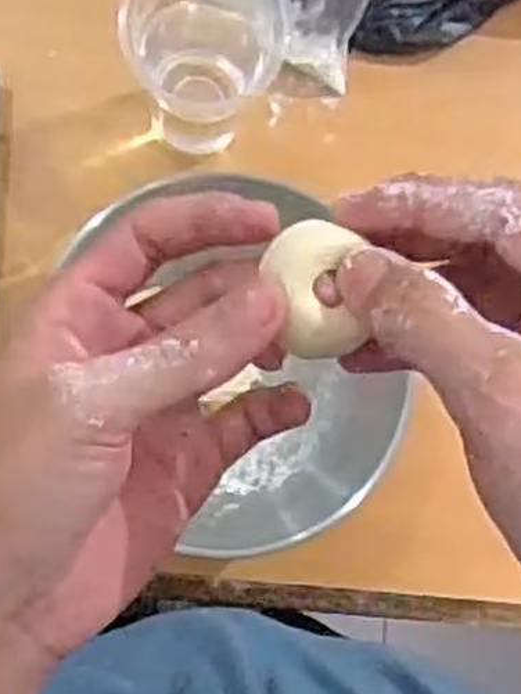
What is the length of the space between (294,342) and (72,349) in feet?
0.218

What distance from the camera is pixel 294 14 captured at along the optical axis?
2.214 feet

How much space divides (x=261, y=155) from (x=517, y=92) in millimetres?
231

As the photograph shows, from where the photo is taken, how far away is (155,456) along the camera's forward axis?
32.3 centimetres

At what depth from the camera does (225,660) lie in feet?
1.604

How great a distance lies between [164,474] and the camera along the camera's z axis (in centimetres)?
32.3

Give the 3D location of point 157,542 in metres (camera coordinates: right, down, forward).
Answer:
(-0.033, 0.063, 0.317)

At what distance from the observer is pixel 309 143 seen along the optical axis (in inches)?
28.02

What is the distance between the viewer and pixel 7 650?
28.6 cm

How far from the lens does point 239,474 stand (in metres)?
0.654

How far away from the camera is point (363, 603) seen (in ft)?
2.160

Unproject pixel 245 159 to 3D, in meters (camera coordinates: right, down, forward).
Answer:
(-0.010, -0.125, 0.696)

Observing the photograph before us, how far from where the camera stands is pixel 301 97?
696 millimetres

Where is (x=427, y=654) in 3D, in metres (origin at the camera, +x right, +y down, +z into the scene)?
(0.099, 0.183, 0.584)

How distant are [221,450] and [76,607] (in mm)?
73
